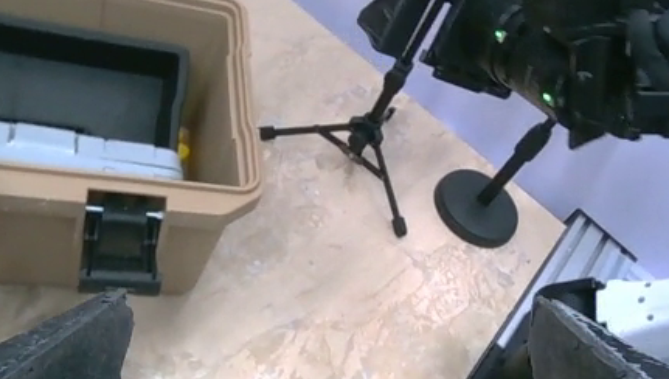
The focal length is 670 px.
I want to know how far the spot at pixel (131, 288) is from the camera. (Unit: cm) 42.8 centimetres
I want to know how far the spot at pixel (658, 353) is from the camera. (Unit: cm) 51.8 centimetres
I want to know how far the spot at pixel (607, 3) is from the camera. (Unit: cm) 36.1 centimetres
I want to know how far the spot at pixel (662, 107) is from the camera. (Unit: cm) 36.2 centimetres
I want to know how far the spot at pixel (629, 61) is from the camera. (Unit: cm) 37.3 centimetres
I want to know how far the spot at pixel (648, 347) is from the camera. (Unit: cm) 51.6 centimetres
